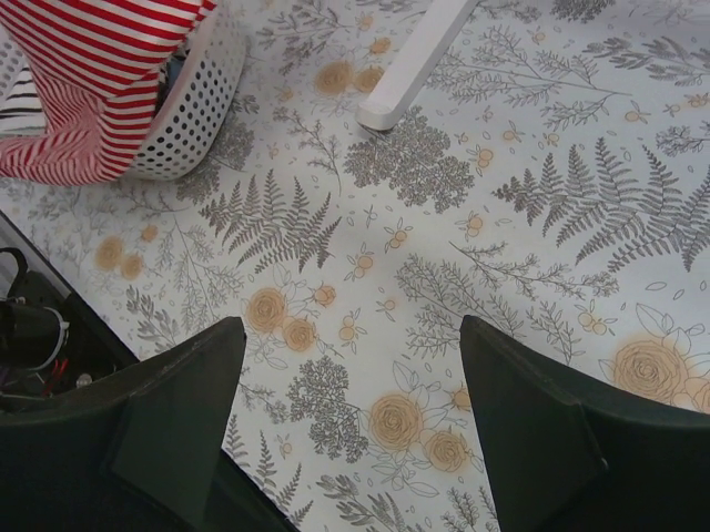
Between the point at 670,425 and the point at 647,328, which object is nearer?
the point at 670,425

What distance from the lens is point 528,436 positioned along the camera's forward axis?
0.092 meters

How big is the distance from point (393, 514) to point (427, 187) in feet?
0.828

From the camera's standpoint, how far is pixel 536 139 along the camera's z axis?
1.137 feet

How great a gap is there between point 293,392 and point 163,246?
21.5 cm

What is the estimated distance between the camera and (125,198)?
489 millimetres

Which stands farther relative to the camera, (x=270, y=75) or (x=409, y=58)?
(x=270, y=75)

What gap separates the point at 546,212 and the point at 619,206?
49mm

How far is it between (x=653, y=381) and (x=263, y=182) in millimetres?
357

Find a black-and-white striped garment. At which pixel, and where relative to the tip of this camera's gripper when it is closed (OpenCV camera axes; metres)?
(20,94), offset (-0.398, -0.229, 0.364)

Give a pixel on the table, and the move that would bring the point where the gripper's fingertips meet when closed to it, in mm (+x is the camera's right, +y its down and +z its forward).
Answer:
[354, 345], offset (1, 41, 201)

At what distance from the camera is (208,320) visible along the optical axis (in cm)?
40.5

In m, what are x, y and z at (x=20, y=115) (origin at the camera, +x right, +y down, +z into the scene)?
(-0.392, -0.182, 0.504)

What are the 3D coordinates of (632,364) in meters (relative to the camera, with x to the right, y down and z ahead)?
(0.182, 0.061, 0.282)

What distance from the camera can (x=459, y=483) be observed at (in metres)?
0.298

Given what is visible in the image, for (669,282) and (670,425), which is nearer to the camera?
(670,425)

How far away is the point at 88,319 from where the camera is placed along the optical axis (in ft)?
1.515

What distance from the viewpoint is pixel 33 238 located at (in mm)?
525

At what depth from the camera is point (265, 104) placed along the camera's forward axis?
0.456 meters
